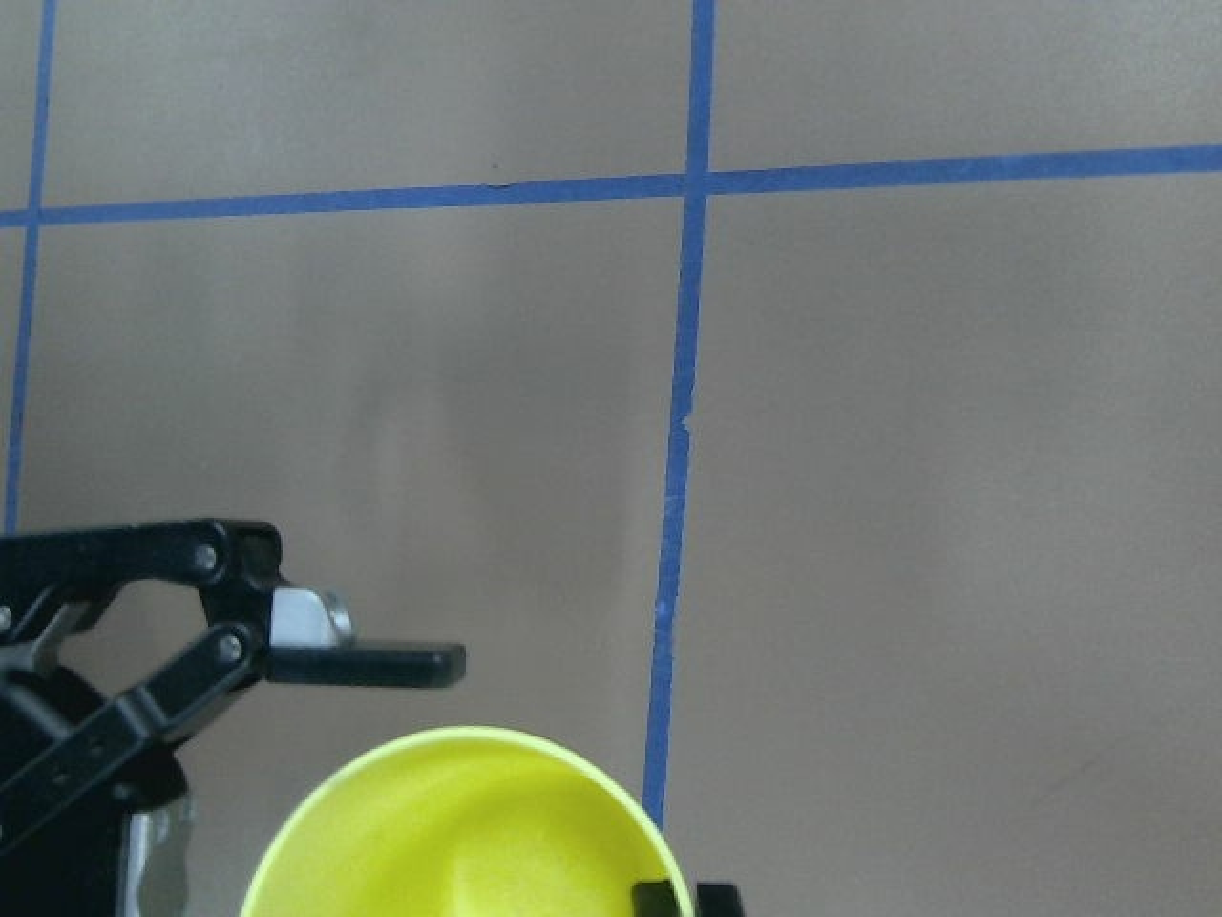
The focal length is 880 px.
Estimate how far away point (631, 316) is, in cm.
39.4
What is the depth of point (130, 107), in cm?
49.2
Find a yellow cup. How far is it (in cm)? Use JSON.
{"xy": [461, 820], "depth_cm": 20.7}
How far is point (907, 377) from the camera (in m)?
0.355
